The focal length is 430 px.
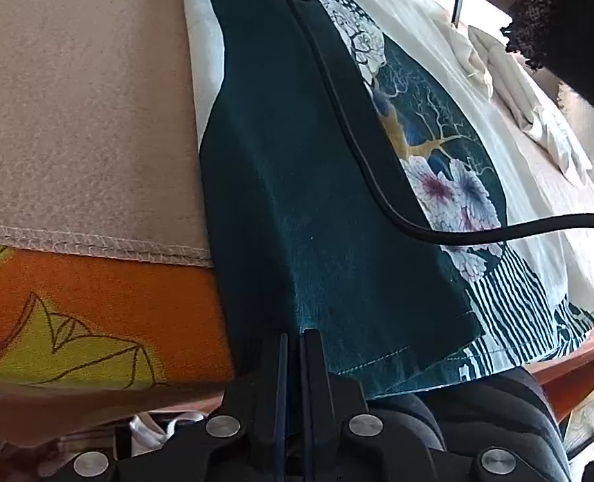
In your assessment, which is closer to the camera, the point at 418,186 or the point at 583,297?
the point at 418,186

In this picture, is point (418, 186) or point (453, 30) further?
point (453, 30)

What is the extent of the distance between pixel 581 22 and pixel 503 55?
1.337 feet

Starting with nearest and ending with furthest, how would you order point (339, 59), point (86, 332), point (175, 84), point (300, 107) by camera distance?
point (86, 332) < point (175, 84) < point (300, 107) < point (339, 59)

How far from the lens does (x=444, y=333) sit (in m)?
0.179

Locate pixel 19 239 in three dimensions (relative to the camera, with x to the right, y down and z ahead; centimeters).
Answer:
(-8.3, 0.0, 10.8)

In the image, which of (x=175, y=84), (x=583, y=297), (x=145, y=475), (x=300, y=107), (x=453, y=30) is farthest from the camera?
(x=453, y=30)

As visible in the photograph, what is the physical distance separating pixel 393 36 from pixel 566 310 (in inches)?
11.44

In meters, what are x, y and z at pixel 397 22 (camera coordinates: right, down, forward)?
(0.100, -0.217, 0.375)

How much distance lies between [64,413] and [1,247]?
0.055 metres

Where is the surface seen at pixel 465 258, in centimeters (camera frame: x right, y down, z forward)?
(9.3, 1.0, 22.3)

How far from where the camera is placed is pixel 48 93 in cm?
13.6

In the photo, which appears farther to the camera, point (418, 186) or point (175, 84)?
point (418, 186)

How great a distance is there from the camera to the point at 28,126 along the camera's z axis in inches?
4.95

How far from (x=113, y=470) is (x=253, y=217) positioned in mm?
97

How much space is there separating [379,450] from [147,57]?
182 millimetres

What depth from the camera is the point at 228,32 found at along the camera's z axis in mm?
199

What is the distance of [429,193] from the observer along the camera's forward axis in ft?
0.783

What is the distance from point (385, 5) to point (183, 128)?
356 millimetres

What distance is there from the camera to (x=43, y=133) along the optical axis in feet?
0.421

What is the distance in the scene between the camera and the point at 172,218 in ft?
0.467

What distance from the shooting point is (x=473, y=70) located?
0.440 metres

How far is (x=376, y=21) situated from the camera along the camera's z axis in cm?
36.0
